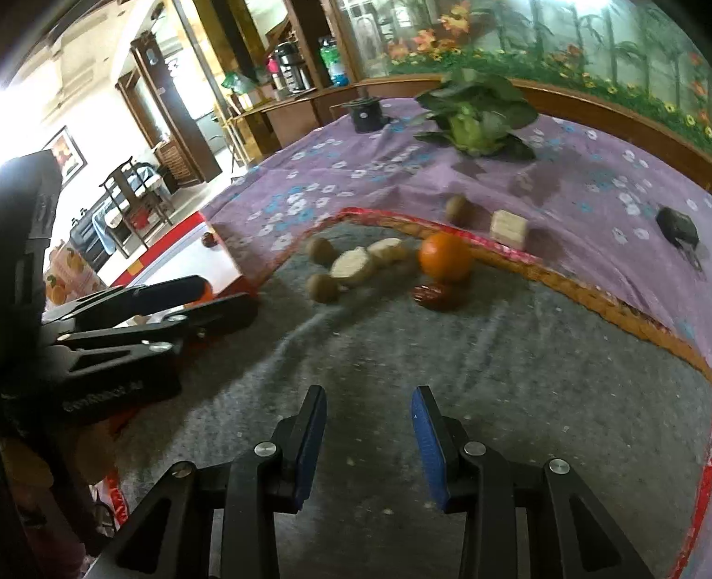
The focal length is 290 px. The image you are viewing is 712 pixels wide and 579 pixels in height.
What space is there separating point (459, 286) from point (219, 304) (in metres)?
0.146

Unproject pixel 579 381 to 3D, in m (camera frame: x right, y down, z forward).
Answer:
(0.131, 0.049, 0.123)

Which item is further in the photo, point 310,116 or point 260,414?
point 310,116

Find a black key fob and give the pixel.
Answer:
(677, 226)

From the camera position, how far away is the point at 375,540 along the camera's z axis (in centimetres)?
10.1

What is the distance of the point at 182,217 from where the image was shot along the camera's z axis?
2.759 meters

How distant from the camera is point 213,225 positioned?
392 mm

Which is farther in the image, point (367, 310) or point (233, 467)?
point (367, 310)

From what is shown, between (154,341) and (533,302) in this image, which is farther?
(533,302)

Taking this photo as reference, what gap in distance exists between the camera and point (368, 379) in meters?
0.164

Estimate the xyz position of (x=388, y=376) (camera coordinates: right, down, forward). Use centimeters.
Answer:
(1.9, 5.1, 16.3)

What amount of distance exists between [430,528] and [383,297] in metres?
0.150

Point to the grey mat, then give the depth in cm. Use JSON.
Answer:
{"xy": [455, 364], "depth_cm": 15.6}

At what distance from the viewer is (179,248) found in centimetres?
37.0

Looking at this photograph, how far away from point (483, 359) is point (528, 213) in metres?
0.133

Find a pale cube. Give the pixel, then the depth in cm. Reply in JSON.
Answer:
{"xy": [510, 228], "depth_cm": 19.3}

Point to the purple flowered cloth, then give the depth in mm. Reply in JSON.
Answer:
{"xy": [594, 187], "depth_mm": 238}

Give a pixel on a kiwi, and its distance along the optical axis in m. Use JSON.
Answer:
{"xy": [457, 207], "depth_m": 0.230}

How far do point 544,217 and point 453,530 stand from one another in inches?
8.97

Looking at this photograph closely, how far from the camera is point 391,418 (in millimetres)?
146

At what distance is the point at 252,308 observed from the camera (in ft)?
0.477

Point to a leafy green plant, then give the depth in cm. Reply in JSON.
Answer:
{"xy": [476, 114], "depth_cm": 28.1}

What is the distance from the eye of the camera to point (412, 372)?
0.160 meters
